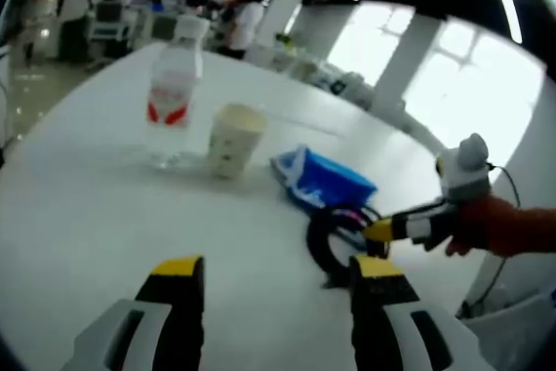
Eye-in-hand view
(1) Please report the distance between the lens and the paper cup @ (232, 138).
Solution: 21.9 cm
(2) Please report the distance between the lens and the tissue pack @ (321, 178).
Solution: 28.8 cm
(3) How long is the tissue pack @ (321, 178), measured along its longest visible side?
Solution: 15.1 cm
